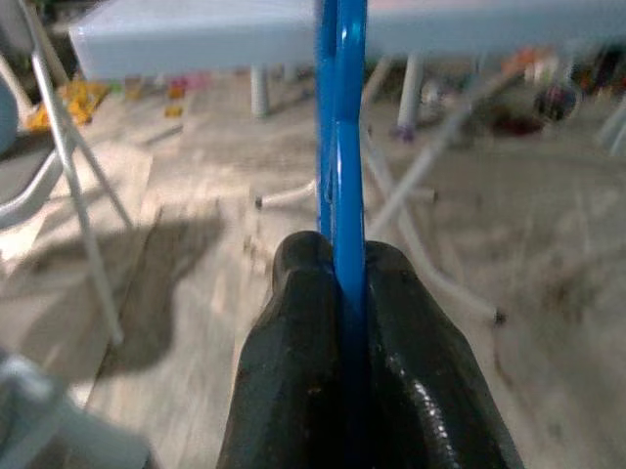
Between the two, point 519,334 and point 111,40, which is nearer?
point 111,40

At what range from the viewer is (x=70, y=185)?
0.842 metres

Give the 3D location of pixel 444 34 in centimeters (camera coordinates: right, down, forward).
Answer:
(12.3, -19.3, 38.2)

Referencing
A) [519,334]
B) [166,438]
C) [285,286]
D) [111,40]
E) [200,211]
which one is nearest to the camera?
[285,286]

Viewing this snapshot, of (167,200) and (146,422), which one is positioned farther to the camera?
(167,200)

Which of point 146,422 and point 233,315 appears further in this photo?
point 233,315

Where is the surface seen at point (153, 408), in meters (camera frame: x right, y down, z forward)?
(-0.341, 0.365, 0.818)

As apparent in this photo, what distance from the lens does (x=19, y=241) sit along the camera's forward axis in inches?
46.82

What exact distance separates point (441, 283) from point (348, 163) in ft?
2.912

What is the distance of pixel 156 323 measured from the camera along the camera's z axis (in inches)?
38.09

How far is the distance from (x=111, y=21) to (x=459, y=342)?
41.0 cm

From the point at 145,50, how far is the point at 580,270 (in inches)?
45.56

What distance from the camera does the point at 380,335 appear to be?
0.206 ft

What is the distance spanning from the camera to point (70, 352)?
0.914 m

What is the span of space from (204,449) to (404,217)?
1.970 feet

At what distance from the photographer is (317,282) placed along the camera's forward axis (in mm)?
70

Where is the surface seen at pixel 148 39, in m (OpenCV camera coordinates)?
(-0.154, -0.177, 0.359)

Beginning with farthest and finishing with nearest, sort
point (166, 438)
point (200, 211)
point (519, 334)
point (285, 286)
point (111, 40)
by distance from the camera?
point (200, 211) > point (519, 334) > point (166, 438) > point (111, 40) > point (285, 286)

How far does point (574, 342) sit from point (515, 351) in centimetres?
14.6

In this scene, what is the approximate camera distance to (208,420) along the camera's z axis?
2.623 ft

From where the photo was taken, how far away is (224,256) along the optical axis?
44.43 inches

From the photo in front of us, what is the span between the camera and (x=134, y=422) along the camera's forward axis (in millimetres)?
800

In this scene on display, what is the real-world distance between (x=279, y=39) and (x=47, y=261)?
1088mm
